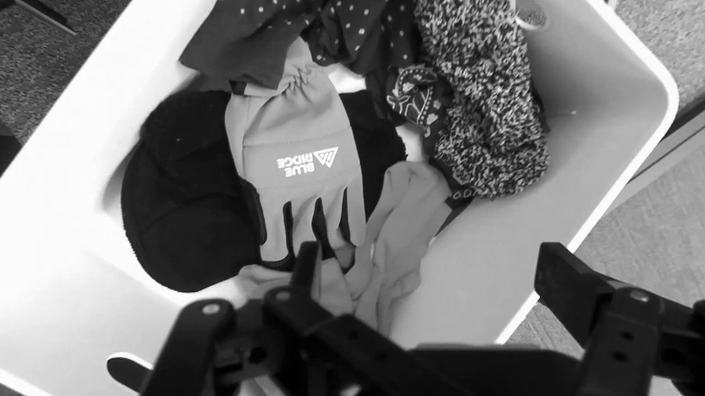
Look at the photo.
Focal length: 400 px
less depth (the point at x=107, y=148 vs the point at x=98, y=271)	point at x=107, y=148
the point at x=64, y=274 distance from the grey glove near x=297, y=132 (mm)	211
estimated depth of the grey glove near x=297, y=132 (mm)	321
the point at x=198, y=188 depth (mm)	331
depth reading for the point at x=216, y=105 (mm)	324
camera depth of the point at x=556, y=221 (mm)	303
